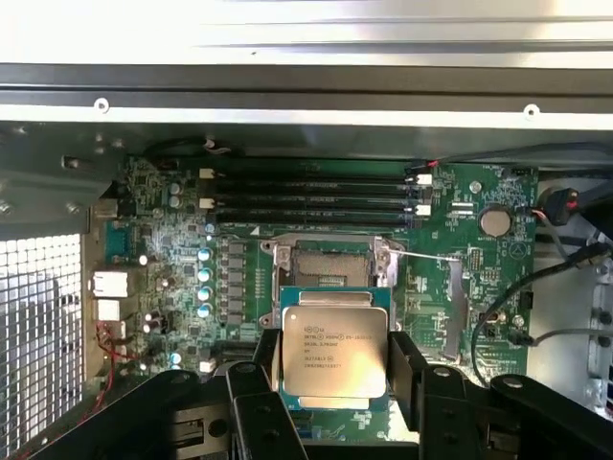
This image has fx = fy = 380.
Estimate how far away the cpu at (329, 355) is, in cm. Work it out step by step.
True span ≈ 4.4 cm
Edges: (329, 408), (331, 288)
Apparent span = sqrt((331 - 329)^2 + (408 - 288)^2) = 120 px
Distance = focal length * true span / apparent span = 380 * 4.4 / 120 = 13.9 cm
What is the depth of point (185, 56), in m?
0.12
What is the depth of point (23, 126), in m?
0.14
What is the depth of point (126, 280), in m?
0.26
